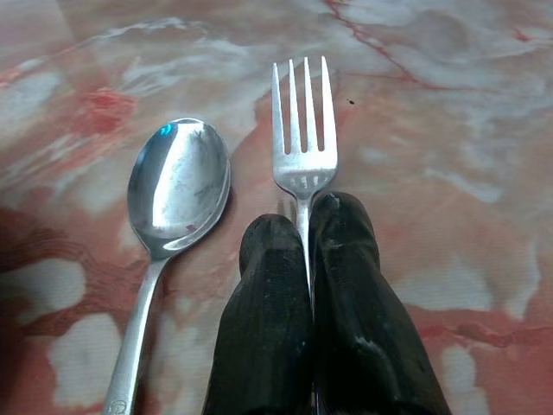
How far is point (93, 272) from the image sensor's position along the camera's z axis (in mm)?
124

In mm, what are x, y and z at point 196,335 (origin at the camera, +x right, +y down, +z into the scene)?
(-25, 39, 108)

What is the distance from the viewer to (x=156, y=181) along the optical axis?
125 millimetres

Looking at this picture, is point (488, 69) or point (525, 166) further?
point (488, 69)

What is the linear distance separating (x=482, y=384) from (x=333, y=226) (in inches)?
2.54

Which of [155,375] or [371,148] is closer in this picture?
[155,375]

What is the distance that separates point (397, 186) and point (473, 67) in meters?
0.11

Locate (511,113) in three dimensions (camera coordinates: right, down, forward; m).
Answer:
(0.117, -0.048, 0.174)

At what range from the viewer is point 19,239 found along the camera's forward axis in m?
0.13

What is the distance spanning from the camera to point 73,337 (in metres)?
0.11

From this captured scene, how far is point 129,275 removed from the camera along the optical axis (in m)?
0.12

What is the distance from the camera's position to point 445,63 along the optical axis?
0.673 feet

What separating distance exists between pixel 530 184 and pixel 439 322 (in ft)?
0.26

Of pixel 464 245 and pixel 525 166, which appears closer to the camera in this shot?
pixel 464 245

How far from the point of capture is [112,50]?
9.00 inches

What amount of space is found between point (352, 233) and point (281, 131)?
0.238ft

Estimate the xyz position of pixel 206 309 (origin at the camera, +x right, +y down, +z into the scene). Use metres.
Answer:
(-0.023, 0.033, 0.113)

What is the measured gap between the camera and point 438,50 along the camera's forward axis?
0.705 feet

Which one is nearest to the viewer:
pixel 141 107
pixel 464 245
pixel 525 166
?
pixel 464 245

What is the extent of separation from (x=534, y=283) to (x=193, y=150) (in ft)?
0.42

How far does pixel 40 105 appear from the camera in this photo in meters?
0.19

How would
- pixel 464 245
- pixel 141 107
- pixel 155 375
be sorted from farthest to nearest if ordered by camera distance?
pixel 141 107
pixel 464 245
pixel 155 375

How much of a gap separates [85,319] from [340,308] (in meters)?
0.09
